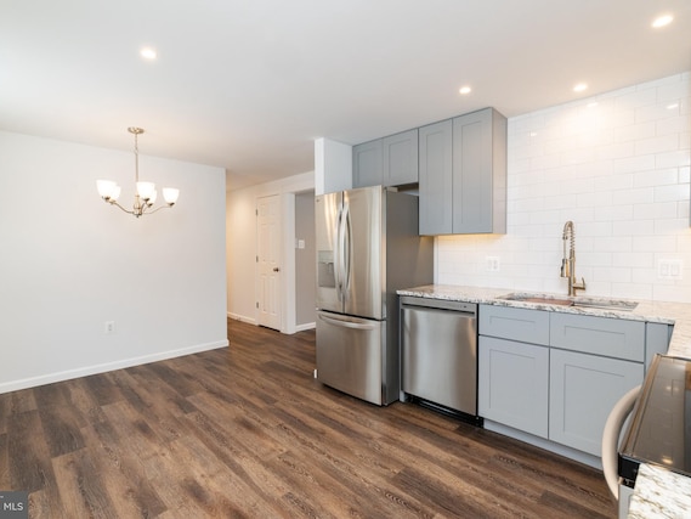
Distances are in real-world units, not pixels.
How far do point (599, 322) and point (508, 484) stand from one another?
3.33ft

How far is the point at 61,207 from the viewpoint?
3.30 meters

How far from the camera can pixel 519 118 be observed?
284cm

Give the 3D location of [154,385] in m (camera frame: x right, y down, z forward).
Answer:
(-1.80, 1.19, 3.21)

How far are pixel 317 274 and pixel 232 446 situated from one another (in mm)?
1557

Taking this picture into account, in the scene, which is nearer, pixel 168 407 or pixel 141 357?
pixel 168 407

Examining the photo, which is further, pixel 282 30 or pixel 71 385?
pixel 71 385

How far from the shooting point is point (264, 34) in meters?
1.75

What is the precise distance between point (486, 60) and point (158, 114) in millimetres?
2389

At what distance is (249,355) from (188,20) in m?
3.45

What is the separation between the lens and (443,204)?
2.95 meters

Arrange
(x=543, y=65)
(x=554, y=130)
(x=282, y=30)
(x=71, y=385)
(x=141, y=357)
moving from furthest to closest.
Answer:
1. (x=141, y=357)
2. (x=71, y=385)
3. (x=554, y=130)
4. (x=543, y=65)
5. (x=282, y=30)

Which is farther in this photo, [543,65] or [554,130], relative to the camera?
[554,130]

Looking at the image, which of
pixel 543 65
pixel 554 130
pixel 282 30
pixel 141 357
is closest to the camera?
pixel 282 30

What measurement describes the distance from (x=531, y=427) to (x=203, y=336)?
12.0 ft

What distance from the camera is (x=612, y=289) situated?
2451 millimetres

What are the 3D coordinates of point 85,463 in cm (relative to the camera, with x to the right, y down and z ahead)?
(-156, 122, 202)

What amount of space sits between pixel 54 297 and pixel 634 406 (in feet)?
14.0

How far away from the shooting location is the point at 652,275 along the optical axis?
231 cm

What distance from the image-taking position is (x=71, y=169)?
132 inches

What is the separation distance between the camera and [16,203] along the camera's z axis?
3078mm

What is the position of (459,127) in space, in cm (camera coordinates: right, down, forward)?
(91, -107, 284)

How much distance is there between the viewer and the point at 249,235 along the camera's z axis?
5852 mm
